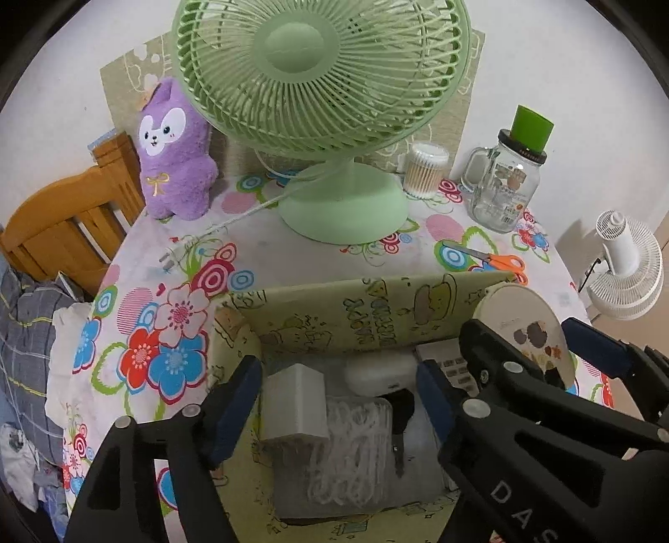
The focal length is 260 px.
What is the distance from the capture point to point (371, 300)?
146mm

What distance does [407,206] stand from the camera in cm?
32.8

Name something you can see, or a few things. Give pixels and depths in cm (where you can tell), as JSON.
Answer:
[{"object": "yellow-green patterned box", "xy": [356, 313], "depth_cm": 15.2}, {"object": "white block", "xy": [294, 401], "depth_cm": 13.7}, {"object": "round case", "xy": [527, 317], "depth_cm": 11.1}, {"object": "clear bag", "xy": [351, 450]}, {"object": "white case", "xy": [378, 371], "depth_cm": 19.4}, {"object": "purple plush toy", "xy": [175, 154], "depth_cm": 24.4}]

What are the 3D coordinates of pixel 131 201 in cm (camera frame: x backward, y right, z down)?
(-33.9, -38.1, -16.7)

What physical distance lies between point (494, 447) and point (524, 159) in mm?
325

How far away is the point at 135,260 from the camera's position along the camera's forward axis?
27.5 centimetres

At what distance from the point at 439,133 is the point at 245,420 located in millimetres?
439

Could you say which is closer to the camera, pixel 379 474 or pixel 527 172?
pixel 379 474

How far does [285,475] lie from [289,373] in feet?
0.274

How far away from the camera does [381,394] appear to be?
183 mm

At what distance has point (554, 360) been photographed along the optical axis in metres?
0.101

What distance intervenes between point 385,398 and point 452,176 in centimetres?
39.2

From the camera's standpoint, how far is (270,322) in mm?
151

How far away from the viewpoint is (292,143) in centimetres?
17.1

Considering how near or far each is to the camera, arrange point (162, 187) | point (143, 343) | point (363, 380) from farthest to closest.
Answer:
point (162, 187), point (143, 343), point (363, 380)

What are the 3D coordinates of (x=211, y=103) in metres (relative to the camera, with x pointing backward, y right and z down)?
(-0.144, -0.099, -0.149)

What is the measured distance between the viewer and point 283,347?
178 mm

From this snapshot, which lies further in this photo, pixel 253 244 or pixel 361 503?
pixel 253 244
